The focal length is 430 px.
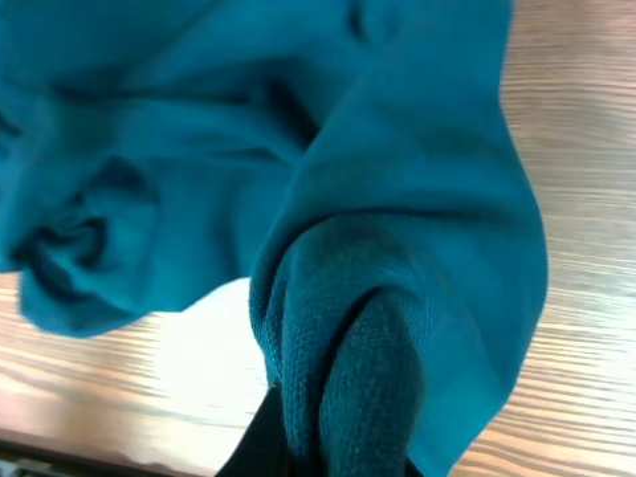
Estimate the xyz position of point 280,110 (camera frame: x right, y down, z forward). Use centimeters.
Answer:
(-2.4, -8.1, 27.3)

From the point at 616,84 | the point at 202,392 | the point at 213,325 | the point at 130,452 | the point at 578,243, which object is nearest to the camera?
the point at 616,84

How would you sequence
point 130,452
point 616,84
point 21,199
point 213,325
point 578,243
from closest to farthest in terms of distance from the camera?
point 616,84 < point 578,243 < point 21,199 < point 213,325 < point 130,452

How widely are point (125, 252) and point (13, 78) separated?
0.497 ft

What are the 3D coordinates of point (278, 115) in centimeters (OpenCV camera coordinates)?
(-2.5, -7.8, 27.3)

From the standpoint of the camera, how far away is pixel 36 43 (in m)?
0.306

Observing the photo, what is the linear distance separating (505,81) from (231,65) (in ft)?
0.538

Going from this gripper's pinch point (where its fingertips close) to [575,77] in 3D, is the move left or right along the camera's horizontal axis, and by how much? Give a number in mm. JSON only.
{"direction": "right", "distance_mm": 140}

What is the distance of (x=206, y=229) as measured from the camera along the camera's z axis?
1.056 feet

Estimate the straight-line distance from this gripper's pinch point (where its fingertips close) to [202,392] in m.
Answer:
0.343

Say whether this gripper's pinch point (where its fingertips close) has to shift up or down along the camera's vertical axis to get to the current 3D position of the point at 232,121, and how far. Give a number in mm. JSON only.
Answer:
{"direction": "up", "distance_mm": 109}

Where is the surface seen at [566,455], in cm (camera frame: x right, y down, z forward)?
(19.0, 16.6, 32.2)

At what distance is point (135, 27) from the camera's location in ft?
0.922

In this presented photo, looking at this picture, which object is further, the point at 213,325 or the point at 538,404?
the point at 213,325

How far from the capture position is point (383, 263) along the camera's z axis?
9.8cm

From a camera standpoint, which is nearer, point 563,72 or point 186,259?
point 563,72

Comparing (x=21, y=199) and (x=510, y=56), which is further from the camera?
(x=21, y=199)

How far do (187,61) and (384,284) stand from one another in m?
0.232

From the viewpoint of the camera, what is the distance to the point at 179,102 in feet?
0.910

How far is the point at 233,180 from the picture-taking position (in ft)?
1.004

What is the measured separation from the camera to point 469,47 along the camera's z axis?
0.218 metres

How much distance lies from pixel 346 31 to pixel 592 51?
0.439 ft

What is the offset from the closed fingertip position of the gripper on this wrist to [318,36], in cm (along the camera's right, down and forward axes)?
(-0.1, -15.3, 15.7)

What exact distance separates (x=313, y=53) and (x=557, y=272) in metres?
0.206

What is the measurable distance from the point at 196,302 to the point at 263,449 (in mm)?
301

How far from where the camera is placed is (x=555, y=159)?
0.249 metres

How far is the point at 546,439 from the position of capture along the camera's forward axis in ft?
1.055
